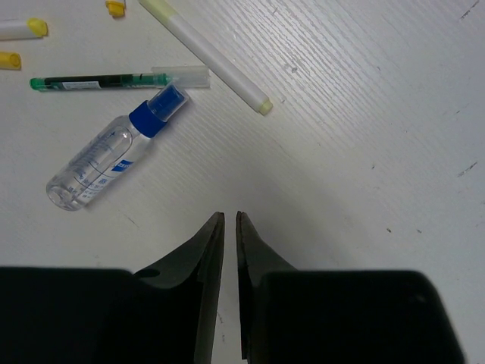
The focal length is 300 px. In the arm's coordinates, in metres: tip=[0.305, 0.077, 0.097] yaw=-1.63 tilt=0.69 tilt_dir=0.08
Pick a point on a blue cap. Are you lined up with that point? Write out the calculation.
Blue cap: pixel (150, 117)
Spot straight below the gripper: (247, 185)
Error right in the picture: about -0.065 m
Error up in the picture: about 0.052 m
Picture right, in the arm's axes = (cos(yaw), sin(yaw)) = (cos(-1.63), sin(-1.63)) = (-0.059, -0.998)
Picture up, in the arm's axes = (-sin(yaw), cos(yaw)) = (0.998, -0.059)
Move = error right * picture right + error up * picture up = -0.065 * (-0.059, -0.998) + 0.052 * (0.998, -0.059) = (0.056, 0.062) m
Goal = tip + move = (0.305, 0.077) + (0.056, 0.062) = (0.361, 0.139) m
Distance to move = sqrt(0.056^2 + 0.062^2) = 0.084 m
Lined up (within 0.02 m)? 0.084 >= 0.02, so no
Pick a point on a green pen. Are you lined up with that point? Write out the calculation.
Green pen: pixel (191, 76)
Spot straight below the gripper: (247, 185)
Error right in the picture: about -0.042 m
Error up in the picture: about 0.082 m
Picture right, in the arm's axes = (cos(yaw), sin(yaw)) = (cos(-1.63), sin(-1.63)) = (-0.059, -0.998)
Picture up, in the arm's axes = (-sin(yaw), cos(yaw)) = (0.998, -0.059)
Move = error right * picture right + error up * picture up = -0.042 * (-0.059, -0.998) + 0.082 * (0.998, -0.059) = (0.084, 0.037) m
Goal = tip + move = (0.305, 0.077) + (0.084, 0.037) = (0.389, 0.114) m
Distance to move = sqrt(0.084^2 + 0.037^2) = 0.092 m
Lined up (within 0.02 m)? 0.092 >= 0.02, so no
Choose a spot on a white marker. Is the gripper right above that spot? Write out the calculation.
White marker: pixel (235, 79)
Spot straight below the gripper: (247, 185)
Error right in the picture: about -0.009 m
Error up in the picture: about 0.079 m
Picture right, in the arm's axes = (cos(yaw), sin(yaw)) = (cos(-1.63), sin(-1.63)) = (-0.059, -0.998)
Picture up, in the arm's axes = (-sin(yaw), cos(yaw)) = (0.998, -0.059)
Move = error right * picture right + error up * picture up = -0.009 * (-0.059, -0.998) + 0.079 * (0.998, -0.059) = (0.079, 0.004) m
Goal = tip + move = (0.305, 0.077) + (0.079, 0.004) = (0.384, 0.081) m
Distance to move = sqrt(0.079^2 + 0.004^2) = 0.079 m
Lined up (within 0.02 m)? 0.079 >= 0.02, so no
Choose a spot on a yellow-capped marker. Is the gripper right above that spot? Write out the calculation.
Yellow-capped marker: pixel (14, 58)
Spot straight below the gripper: (247, 185)
Error right in the picture: about -0.182 m
Error up in the picture: about 0.096 m
Picture right, in the arm's axes = (cos(yaw), sin(yaw)) = (cos(-1.63), sin(-1.63)) = (-0.059, -0.998)
Picture up, in the arm's axes = (-sin(yaw), cos(yaw)) = (0.998, -0.059)
Move = error right * picture right + error up * picture up = -0.182 * (-0.059, -0.998) + 0.096 * (0.998, -0.059) = (0.107, 0.176) m
Goal = tip + move = (0.305, 0.077) + (0.107, 0.176) = (0.412, 0.253) m
Distance to move = sqrt(0.107^2 + 0.176^2) = 0.206 m
Lined up (within 0.02 m)? 0.206 >= 0.02, so no
